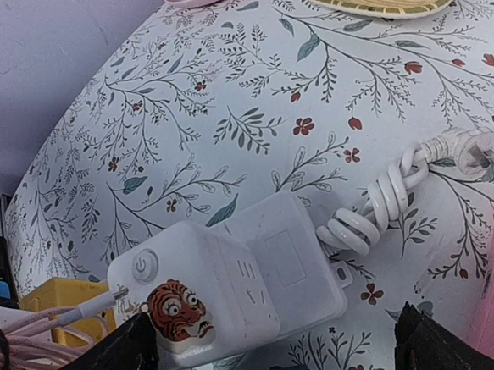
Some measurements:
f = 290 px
In gripper coordinates, how is the small white charger block located at (235, 286) offset from the fingertips? Roughly is fine.
2 cm to the left / 0 cm up / 2 cm forward

